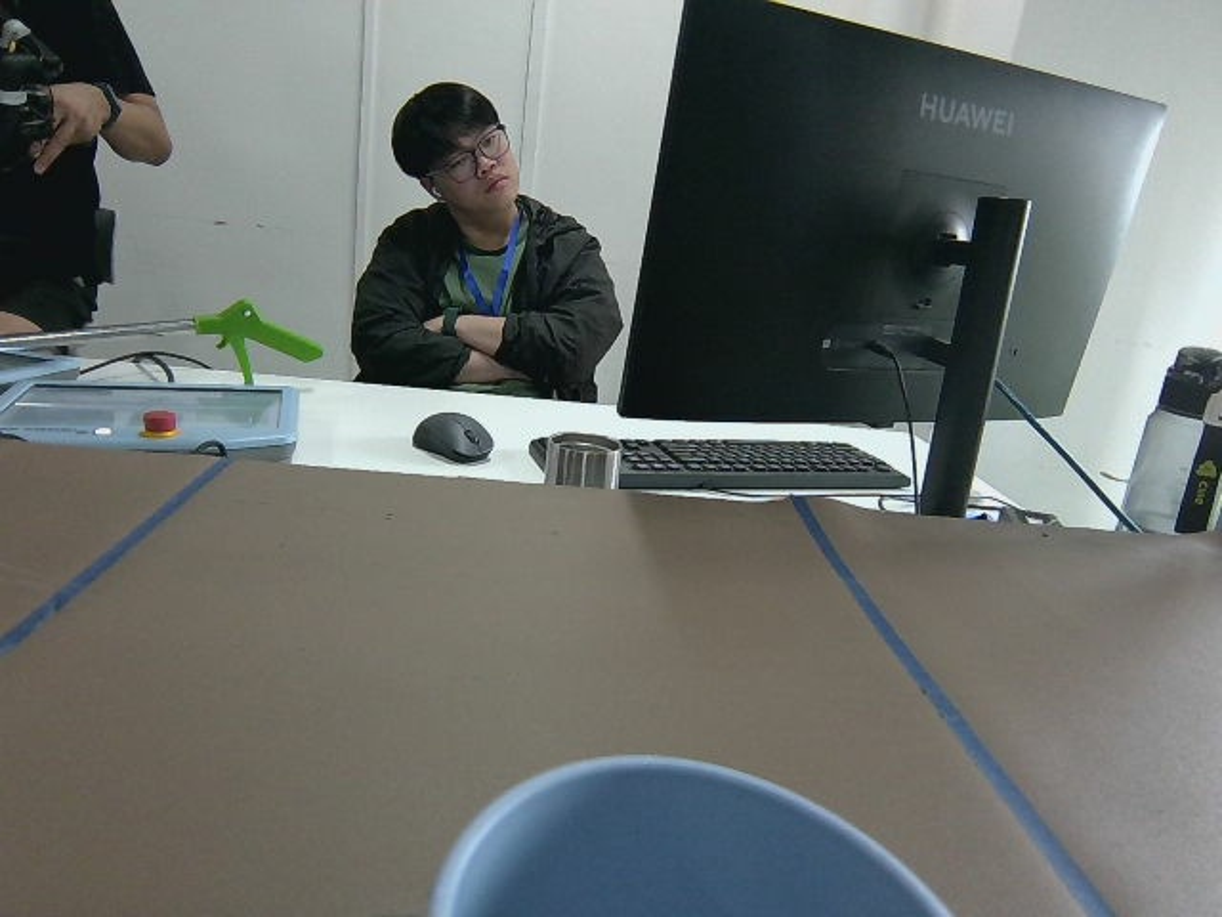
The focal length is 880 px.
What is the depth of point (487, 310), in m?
1.441
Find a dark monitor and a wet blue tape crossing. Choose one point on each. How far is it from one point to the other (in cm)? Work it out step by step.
Dark monitor: pixel (833, 148), depth ≈ 68.1 cm
Wet blue tape crossing: pixel (1028, 820), depth ≈ 32.7 cm
Difference in the image plane ≈ 37.3 cm
Depth difference = 68.1 − 32.7 = 35.4 cm
Straight-line distance = √(difference in the image plane² + depth difference²) = √(37.3² + 35.4²) = 51.4 cm
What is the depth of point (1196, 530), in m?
0.698
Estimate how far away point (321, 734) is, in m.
0.328
